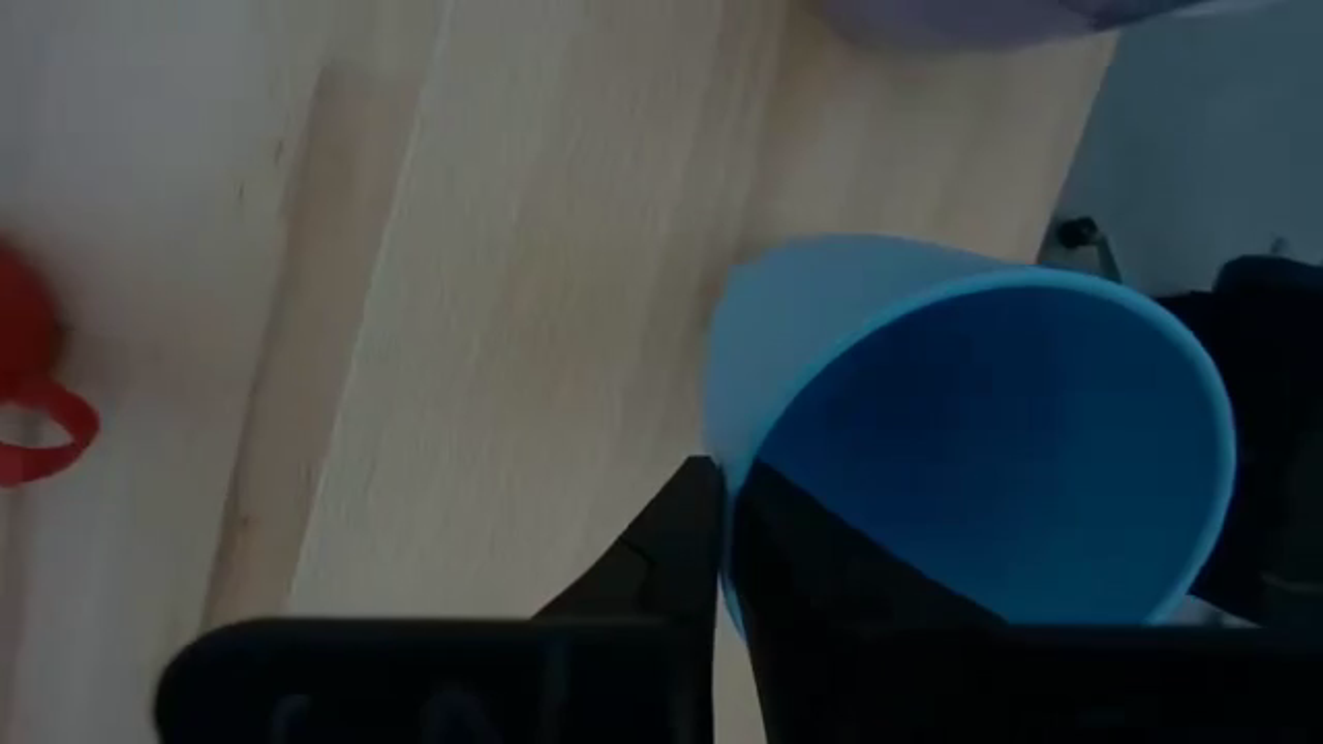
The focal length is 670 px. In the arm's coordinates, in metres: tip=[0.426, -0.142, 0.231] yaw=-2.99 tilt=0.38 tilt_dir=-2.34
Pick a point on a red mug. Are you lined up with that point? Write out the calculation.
Red mug: pixel (29, 329)
Spot straight below the gripper: (607, 406)
Offset right in the image ≈ -0.201 m
Offset up in the image ≈ 0.020 m
Image right, in the arm's axes = (cos(yaw), sin(yaw)) = (cos(-2.99), sin(-2.99)) = (-0.989, -0.151)
Image up, in the arm's axes = (-sin(yaw), cos(yaw)) = (0.151, -0.989)
Move = offset right × image right + offset up × image up = -0.201 × (-0.989, -0.151) + 0.020 × (0.151, -0.989) = (0.202, 0.011) m
Target = tip + move = (0.426, -0.142) + (0.202, 0.011) = (0.628, -0.131) m
Length of the move = √(0.202² + 0.011²) = 0.202 m
Lined up (within 0.02 m)? 0.202 ≥ 0.02, so no
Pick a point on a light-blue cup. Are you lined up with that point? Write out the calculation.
Light-blue cup: pixel (980, 395)
Spot straight below the gripper: (607, 406)
Offset right in the image ≈ 0.066 m
Offset up in the image ≈ 0.011 m
Image right, in the arm's axes = (cos(yaw), sin(yaw)) = (cos(-2.99), sin(-2.99)) = (-0.989, -0.151)
Image up, in the arm's axes = (-sin(yaw), cos(yaw)) = (0.151, -0.989)
Move = offset right × image right + offset up × image up = 0.066 × (-0.989, -0.151) + 0.011 × (0.151, -0.989) = (-0.064, -0.021) m
Target = tip + move = (0.426, -0.142) + (-0.064, -0.021) = (0.362, -0.163) m
Length of the move = √((-0.064)² + (-0.021)²) = 0.067 m
Lined up (within 0.02 m)? 0.067 ≥ 0.02, so no
